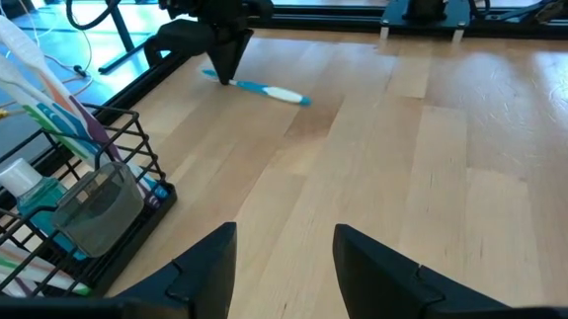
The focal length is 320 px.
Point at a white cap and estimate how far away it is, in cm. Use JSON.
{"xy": [20, 177], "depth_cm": 23.2}
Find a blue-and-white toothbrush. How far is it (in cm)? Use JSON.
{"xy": [264, 89], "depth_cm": 45.1}
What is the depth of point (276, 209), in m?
0.30
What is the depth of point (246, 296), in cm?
24.5
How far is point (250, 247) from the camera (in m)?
0.28
